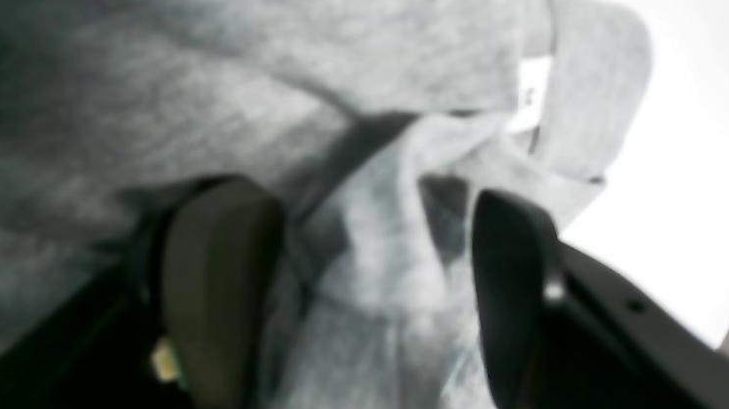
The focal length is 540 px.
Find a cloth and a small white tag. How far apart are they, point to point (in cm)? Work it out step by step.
Cloth: at (26, 57), depth: about 7.9 cm
Small white tag: at (534, 67), depth: about 10.8 cm
Difference in the image plane: about 8.4 cm
Depth difference = 10.8 - 7.9 = 2.9 cm
Straight-line distance = sqrt(difference in the image plane^2 + depth difference^2) = sqrt(8.4^2 + 2.9^2) = 8.9 cm
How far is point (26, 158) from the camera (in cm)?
8.4
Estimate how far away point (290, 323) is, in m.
0.107
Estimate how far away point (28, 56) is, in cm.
7.9
